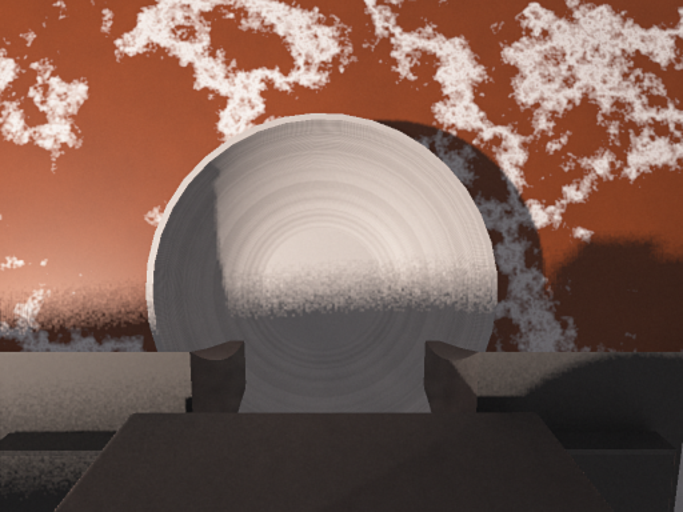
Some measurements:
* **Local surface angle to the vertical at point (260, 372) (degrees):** 49
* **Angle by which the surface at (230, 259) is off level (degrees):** 36
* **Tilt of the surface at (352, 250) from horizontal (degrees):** 0
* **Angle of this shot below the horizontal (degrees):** 83
